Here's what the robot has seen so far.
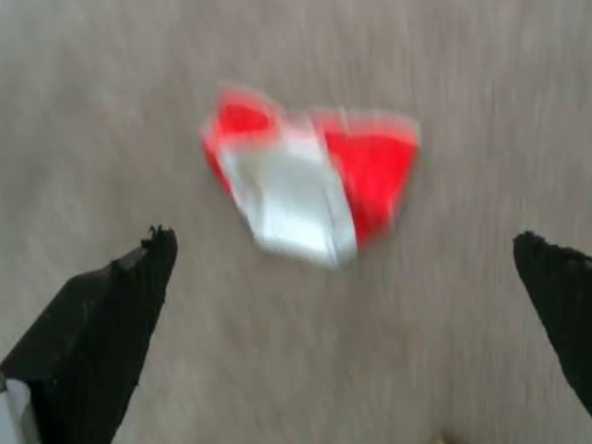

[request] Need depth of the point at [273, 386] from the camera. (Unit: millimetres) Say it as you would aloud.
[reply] two hundred ninety-eight millimetres
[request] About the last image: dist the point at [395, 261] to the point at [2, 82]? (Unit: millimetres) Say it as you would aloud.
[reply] four hundred two millimetres
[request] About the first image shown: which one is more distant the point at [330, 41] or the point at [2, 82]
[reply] the point at [2, 82]
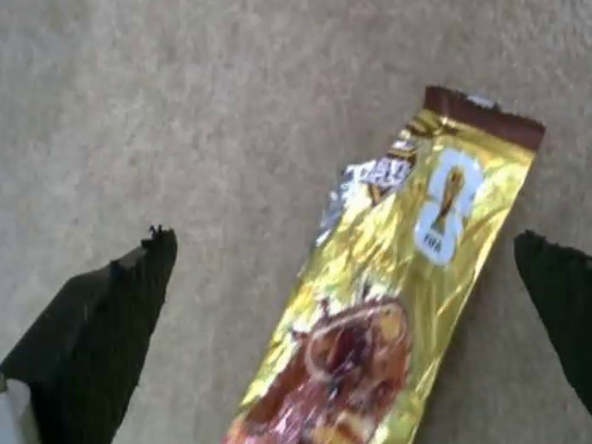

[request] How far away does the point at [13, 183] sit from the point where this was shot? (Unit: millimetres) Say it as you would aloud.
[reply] three hundred five millimetres
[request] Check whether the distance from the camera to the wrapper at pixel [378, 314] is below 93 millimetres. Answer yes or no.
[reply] no
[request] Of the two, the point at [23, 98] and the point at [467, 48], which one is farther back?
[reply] the point at [23, 98]
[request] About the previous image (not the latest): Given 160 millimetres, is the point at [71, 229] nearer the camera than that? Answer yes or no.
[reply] no
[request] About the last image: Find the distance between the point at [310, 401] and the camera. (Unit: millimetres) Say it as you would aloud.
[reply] one hundred seventy-six millimetres
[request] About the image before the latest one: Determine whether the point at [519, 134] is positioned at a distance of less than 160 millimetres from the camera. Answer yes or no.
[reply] no
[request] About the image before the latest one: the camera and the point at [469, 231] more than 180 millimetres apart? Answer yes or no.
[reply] yes
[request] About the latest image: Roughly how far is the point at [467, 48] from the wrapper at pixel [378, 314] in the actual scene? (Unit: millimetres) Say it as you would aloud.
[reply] ninety-seven millimetres
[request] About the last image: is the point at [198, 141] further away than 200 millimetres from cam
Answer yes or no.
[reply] yes
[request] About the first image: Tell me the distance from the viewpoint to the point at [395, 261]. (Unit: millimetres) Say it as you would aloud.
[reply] three hundred one millimetres
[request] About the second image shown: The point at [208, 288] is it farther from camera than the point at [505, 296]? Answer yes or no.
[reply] yes
